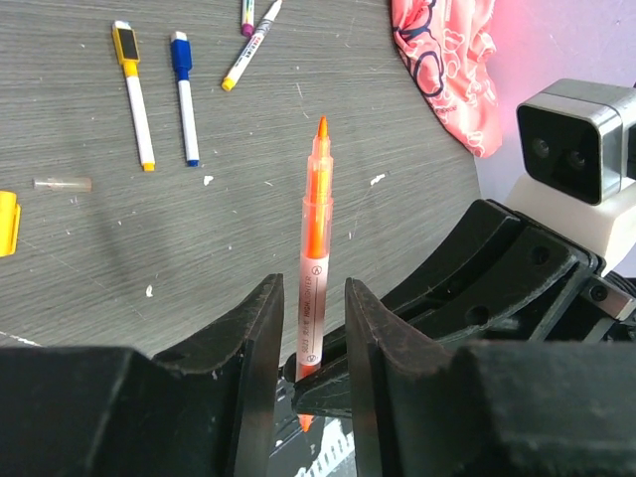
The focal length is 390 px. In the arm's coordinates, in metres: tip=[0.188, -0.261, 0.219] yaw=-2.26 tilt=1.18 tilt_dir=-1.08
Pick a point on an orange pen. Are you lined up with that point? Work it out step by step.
Orange pen: at (316, 203)
Spot straight below the gripper: (133, 288)
Gap right in the image ~ -0.019 m (as if seen from straight overhead; perspective puts the point's pixel right of the landing spot)
Gap up in the image ~ 0.025 m
Image right, in the arm's axes = (cos(yaw), sin(yaw)) = (cos(-2.26), sin(-2.26)) = (-0.636, -0.772)
Image up, in the arm's axes = (-sin(yaw), cos(yaw)) = (0.772, -0.636)
Move = gap right * image right + gap up * image up = -0.019 * (-0.636, -0.772) + 0.025 * (0.772, -0.636) = (0.031, -0.001) m
Target = tip + move = (0.188, -0.261) + (0.031, -0.001) = (0.219, -0.262) m
Distance to move = sqrt(0.031**2 + (-0.001)**2) = 0.031 m
Lined up (within 0.02 m)? 0.031 >= 0.02, so no
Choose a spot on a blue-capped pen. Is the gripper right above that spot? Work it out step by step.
Blue-capped pen: at (180, 45)
Spot straight below the gripper: (133, 288)
Gap right in the image ~ 0.015 m
Gap up in the image ~ 0.197 m
Image right, in the arm's axes = (cos(yaw), sin(yaw)) = (cos(-2.26), sin(-2.26)) = (-0.636, -0.772)
Image up, in the arm's axes = (-sin(yaw), cos(yaw)) = (0.772, -0.636)
Move = gap right * image right + gap up * image up = 0.015 * (-0.636, -0.772) + 0.197 * (0.772, -0.636) = (0.143, -0.137) m
Target = tip + move = (0.188, -0.261) + (0.143, -0.137) = (0.331, -0.398) m
Distance to move = sqrt(0.143**2 + (-0.137)**2) = 0.198 m
Lined up (within 0.02 m)? 0.198 >= 0.02, so no
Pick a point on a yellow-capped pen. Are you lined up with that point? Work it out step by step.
Yellow-capped pen: at (126, 50)
Spot straight below the gripper: (133, 288)
Gap right in the image ~ -0.024 m
Gap up in the image ~ 0.177 m
Image right, in the arm's axes = (cos(yaw), sin(yaw)) = (cos(-2.26), sin(-2.26)) = (-0.636, -0.772)
Image up, in the arm's axes = (-sin(yaw), cos(yaw)) = (0.772, -0.636)
Move = gap right * image right + gap up * image up = -0.024 * (-0.636, -0.772) + 0.177 * (0.772, -0.636) = (0.152, -0.094) m
Target = tip + move = (0.188, -0.261) + (0.152, -0.094) = (0.340, -0.355) m
Distance to move = sqrt(0.152**2 + (-0.094)**2) = 0.179 m
Lined up (within 0.02 m)? 0.179 >= 0.02, so no
